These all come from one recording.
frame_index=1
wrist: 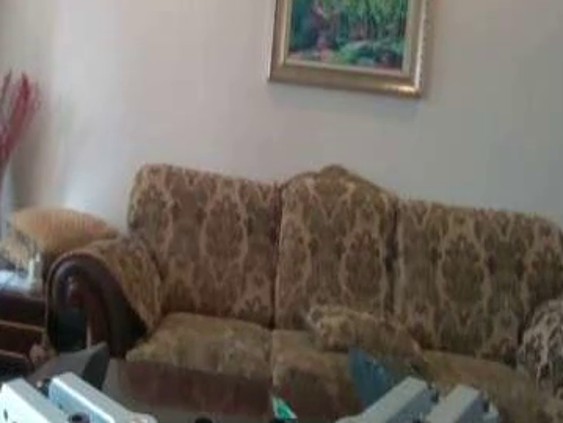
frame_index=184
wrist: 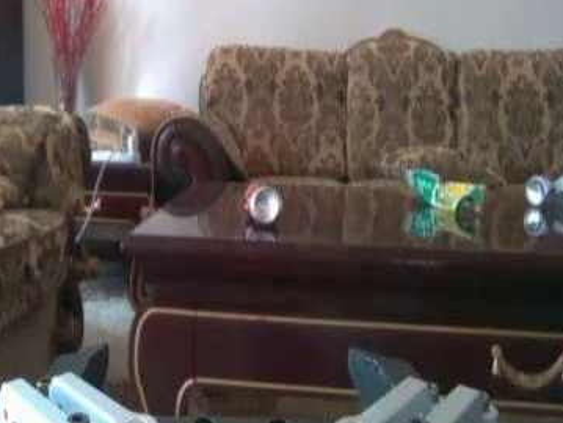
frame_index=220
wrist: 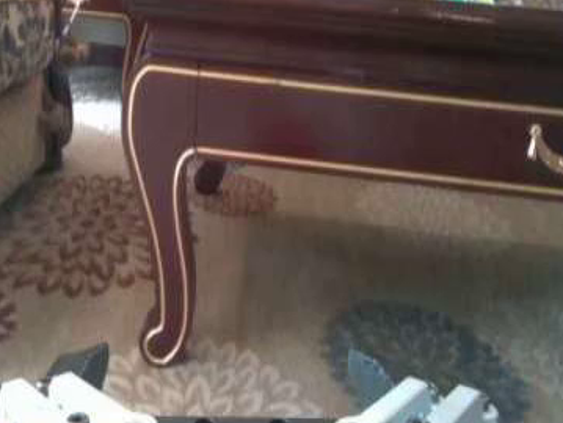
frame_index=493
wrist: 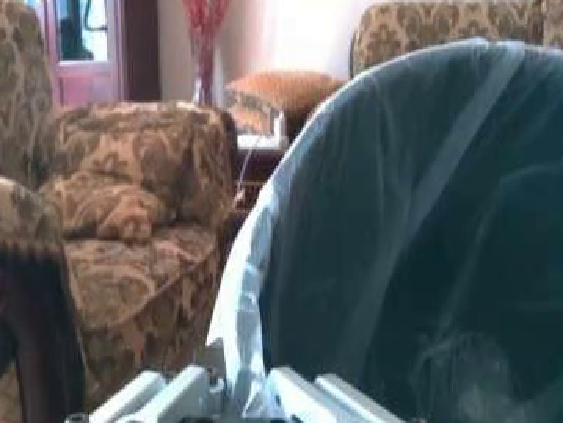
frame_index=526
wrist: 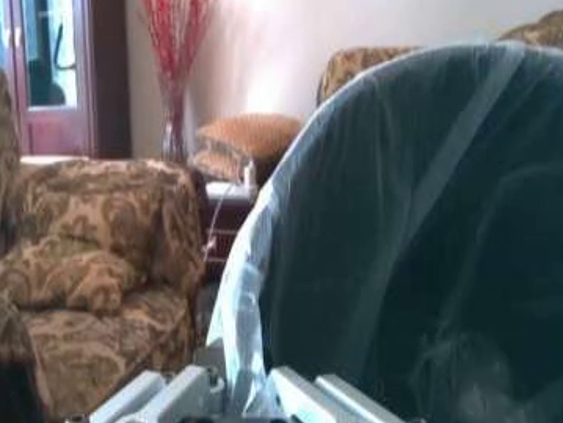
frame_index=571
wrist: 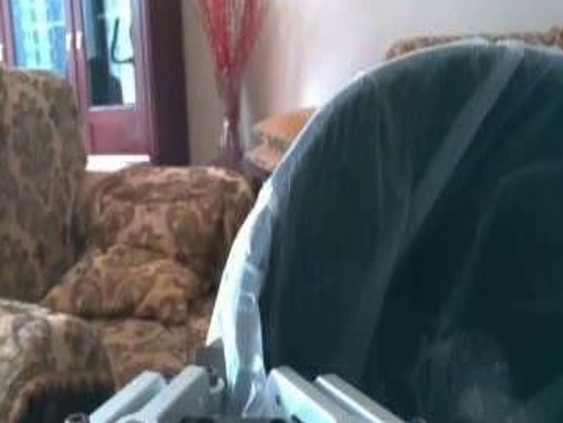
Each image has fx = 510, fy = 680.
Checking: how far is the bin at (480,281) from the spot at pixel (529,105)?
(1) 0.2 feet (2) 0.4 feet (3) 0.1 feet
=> (1)
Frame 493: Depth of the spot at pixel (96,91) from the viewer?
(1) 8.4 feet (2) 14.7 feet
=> (1)
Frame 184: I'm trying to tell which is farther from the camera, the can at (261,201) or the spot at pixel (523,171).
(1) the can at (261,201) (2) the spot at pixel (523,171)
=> (2)
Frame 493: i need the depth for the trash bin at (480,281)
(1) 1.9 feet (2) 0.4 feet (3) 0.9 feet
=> (3)
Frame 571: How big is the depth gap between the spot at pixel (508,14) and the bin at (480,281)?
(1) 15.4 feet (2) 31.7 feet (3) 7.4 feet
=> (3)
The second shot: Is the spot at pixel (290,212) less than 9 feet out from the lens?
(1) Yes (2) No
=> (1)
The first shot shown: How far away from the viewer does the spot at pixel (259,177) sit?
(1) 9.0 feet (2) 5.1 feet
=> (1)
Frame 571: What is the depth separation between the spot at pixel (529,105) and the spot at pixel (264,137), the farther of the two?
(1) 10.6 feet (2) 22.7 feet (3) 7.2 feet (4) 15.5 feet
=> (3)
